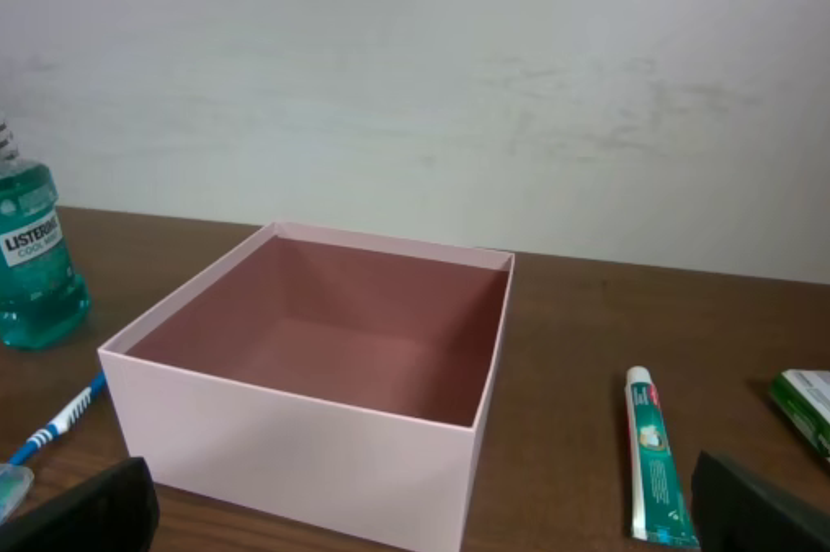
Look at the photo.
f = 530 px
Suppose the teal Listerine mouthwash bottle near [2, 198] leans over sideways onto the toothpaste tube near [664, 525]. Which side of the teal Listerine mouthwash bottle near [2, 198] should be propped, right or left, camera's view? right
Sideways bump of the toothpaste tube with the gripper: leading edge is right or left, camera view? right
